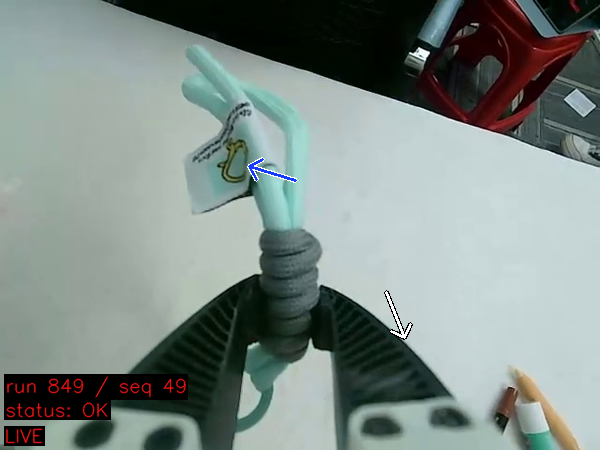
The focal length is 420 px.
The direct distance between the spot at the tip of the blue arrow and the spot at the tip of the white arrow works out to 287 mm.
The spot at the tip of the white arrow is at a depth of 368 mm.
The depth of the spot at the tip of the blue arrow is 125 mm.
